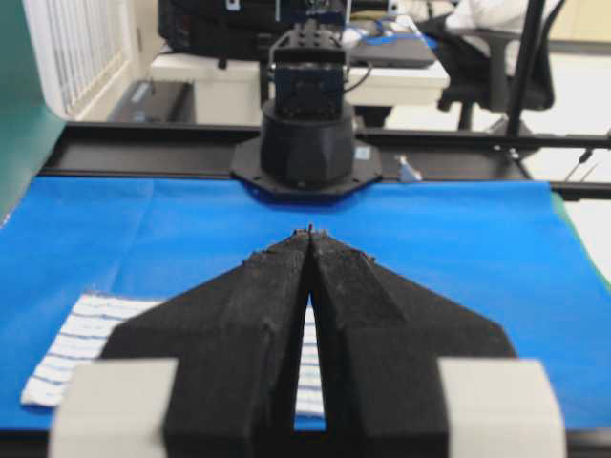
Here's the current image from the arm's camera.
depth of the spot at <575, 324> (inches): 3.8
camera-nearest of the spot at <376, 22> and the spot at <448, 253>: spot at <448, 253>
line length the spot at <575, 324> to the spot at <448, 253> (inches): 1.9
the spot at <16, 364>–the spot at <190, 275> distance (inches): 21.6
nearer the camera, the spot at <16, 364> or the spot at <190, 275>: spot at <16, 364>
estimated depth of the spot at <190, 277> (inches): 24.8
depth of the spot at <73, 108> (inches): 45.9
